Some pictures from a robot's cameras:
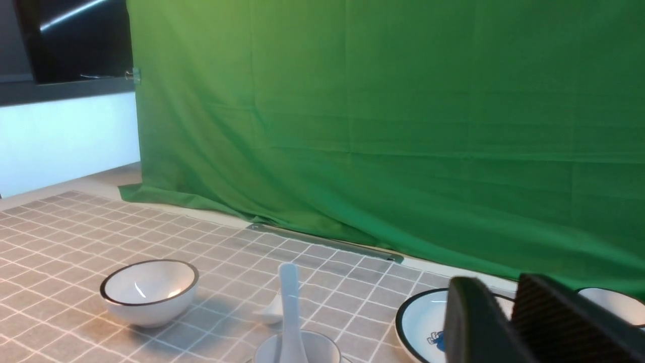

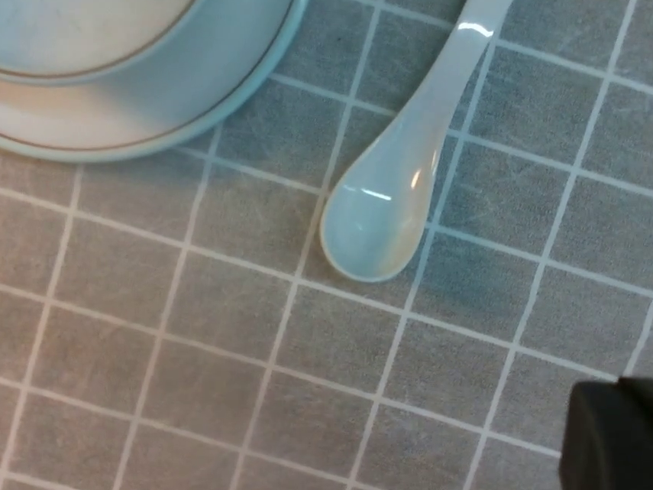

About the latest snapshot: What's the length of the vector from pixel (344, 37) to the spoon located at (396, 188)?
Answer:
About 6.7 cm.
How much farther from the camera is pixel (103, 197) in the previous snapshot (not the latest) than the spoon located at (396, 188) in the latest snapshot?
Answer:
70.4 cm.
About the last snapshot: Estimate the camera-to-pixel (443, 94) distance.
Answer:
About 27.2 cm.
